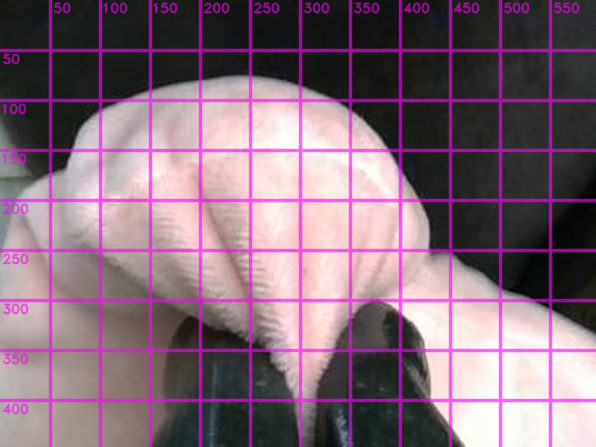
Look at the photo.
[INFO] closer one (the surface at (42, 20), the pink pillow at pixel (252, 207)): pink pillow at pixel (252, 207)
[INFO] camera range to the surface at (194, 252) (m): 0.073
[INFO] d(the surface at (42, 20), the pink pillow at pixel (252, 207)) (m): 0.132
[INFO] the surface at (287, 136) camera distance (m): 0.083
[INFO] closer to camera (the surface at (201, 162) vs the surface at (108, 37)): surface at (201, 162)
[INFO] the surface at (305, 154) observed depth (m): 0.083
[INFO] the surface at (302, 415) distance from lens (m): 0.067
